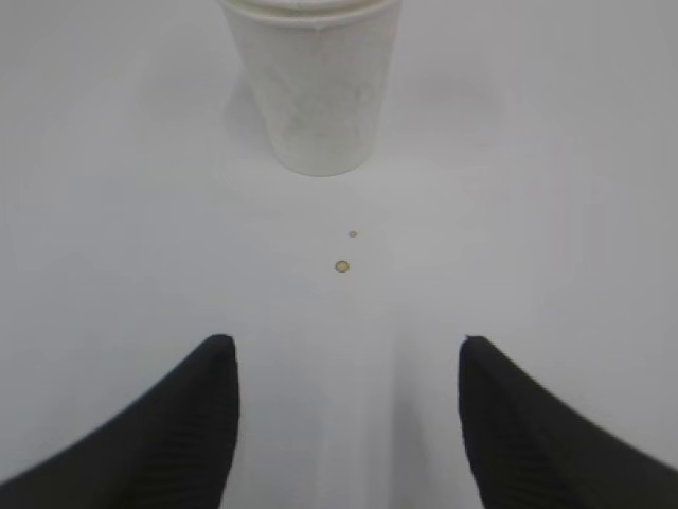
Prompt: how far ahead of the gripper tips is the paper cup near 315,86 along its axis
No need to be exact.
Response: roughly 11 cm

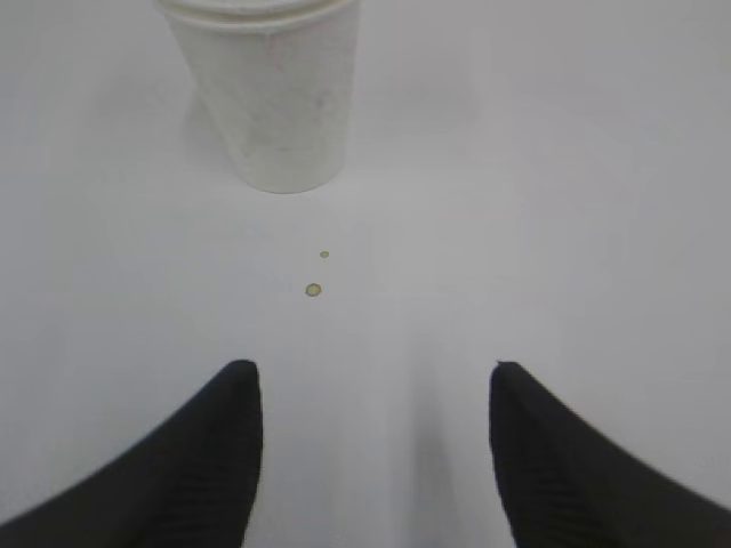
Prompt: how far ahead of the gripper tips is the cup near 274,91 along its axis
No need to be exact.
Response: roughly 11 cm

